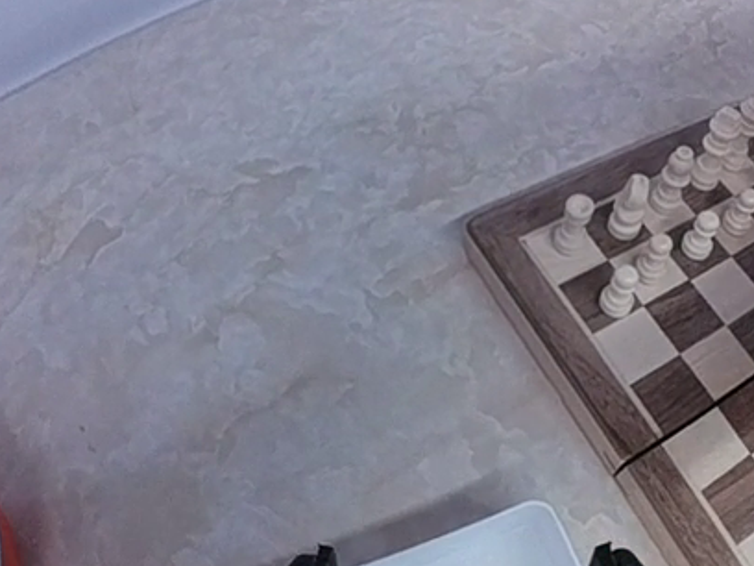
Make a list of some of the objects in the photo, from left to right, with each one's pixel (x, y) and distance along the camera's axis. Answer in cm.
1. white chess piece: [568, 235]; 31.3 cm
2. white chess piece: [616, 300]; 29.5 cm
3. white chess piece: [631, 206]; 30.3 cm
4. white chess piece: [651, 263]; 30.4 cm
5. white chess piece: [677, 172]; 31.5 cm
6. white chess piece: [697, 243]; 31.6 cm
7. white chess piece: [705, 174]; 34.0 cm

